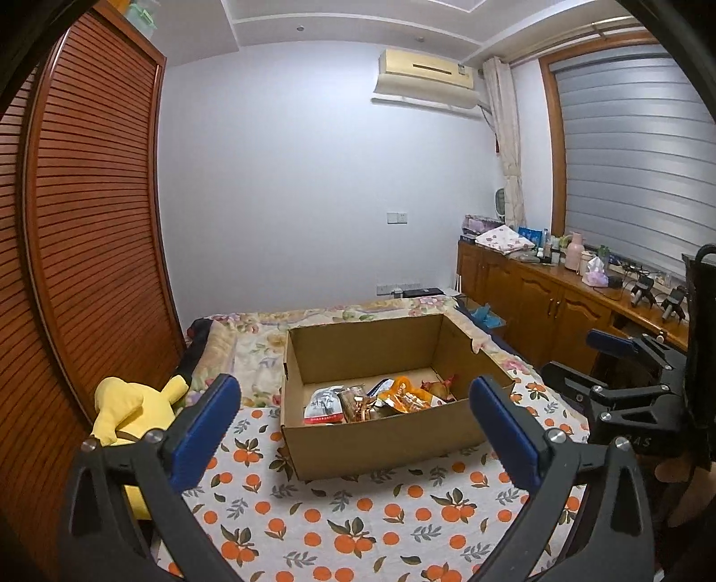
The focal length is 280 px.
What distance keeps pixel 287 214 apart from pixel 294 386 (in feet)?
5.80

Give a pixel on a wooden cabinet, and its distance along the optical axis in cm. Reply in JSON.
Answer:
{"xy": [562, 305], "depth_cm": 121.6}

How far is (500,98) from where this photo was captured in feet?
5.04

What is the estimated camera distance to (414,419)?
11.37 inches

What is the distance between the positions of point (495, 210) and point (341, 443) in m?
2.55

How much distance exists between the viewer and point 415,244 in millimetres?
2234

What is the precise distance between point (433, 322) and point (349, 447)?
1.015 feet

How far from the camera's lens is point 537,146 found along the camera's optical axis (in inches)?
60.59

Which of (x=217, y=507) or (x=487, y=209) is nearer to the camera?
(x=217, y=507)

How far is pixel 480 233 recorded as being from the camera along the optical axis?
2006 mm

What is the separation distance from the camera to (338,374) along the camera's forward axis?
52.0 centimetres

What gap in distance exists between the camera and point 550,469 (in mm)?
49

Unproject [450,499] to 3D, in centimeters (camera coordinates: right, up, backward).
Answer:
(12.3, -26.3, -27.1)

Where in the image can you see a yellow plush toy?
(129, 407)

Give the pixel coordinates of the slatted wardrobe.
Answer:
(89, 224)

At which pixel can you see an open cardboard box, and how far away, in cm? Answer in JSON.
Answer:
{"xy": [381, 438], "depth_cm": 29.3}

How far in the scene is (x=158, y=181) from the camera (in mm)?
1608

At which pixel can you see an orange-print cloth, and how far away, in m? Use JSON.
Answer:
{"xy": [339, 528], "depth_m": 0.243}

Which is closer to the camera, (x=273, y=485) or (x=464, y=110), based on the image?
(x=273, y=485)

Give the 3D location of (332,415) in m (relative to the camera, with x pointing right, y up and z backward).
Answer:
(-0.038, -0.192, -0.419)

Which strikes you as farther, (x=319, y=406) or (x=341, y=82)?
(x=341, y=82)

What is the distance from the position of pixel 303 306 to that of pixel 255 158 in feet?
4.06
